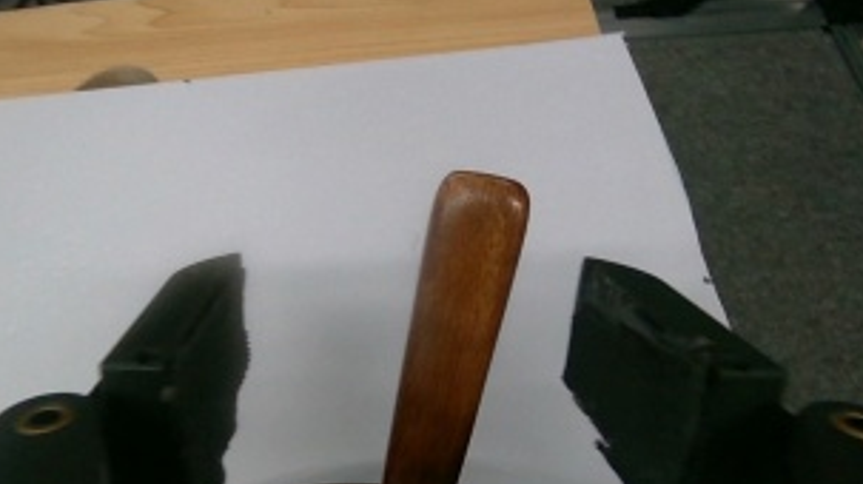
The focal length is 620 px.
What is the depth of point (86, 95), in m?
0.30
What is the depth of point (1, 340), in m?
0.23
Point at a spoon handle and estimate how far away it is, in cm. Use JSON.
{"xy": [448, 385], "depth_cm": 8.7}
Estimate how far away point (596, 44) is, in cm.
27.7
